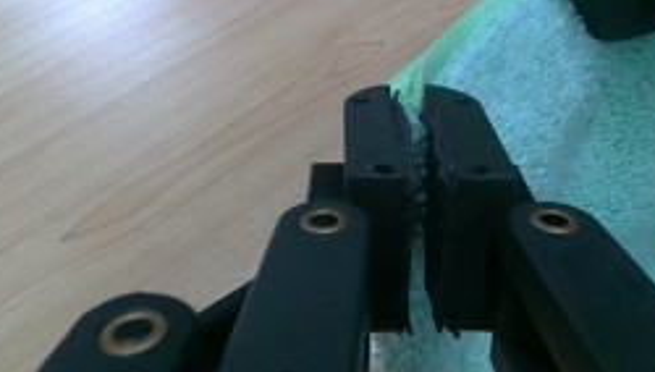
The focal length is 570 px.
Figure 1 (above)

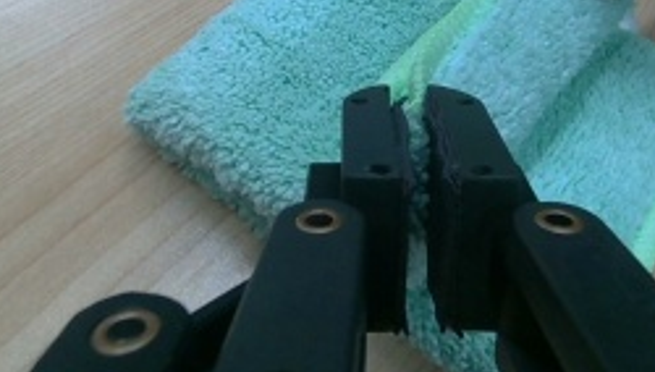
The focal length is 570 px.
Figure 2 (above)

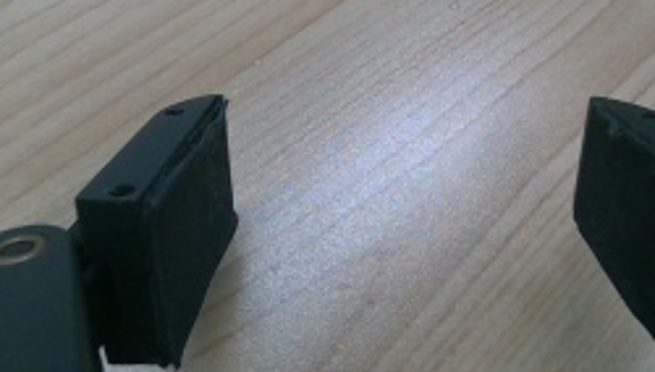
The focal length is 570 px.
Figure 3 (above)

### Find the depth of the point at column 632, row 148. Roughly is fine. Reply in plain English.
The depth is 83 mm.

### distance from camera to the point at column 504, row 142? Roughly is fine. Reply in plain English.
Close to 127 mm.

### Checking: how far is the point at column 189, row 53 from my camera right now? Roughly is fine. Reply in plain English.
136 mm or so.

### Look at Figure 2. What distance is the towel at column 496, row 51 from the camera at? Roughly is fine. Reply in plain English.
I'd estimate 116 mm.

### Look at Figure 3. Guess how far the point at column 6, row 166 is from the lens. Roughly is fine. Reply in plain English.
The camera is 120 mm from the point at column 6, row 166.

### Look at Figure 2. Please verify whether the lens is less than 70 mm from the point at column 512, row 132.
nope

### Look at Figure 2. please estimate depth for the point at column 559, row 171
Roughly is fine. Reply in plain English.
Depth: 149 mm.

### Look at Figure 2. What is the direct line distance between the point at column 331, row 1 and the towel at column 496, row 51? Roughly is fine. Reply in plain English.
approx 55 mm

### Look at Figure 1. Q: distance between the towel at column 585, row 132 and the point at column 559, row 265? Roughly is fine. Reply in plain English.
Roughly 96 mm in a straight line.

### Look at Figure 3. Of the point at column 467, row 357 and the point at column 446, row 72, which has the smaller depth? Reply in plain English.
Going with the point at column 467, row 357.

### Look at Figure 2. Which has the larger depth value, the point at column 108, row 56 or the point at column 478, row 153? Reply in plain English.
It's the point at column 108, row 56.

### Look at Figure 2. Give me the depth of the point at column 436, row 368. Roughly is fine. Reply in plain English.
Depth: 130 mm.

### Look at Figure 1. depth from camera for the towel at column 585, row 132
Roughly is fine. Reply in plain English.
Depth: 145 mm.

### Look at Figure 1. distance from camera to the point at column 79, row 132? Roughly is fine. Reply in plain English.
Maybe 237 mm.

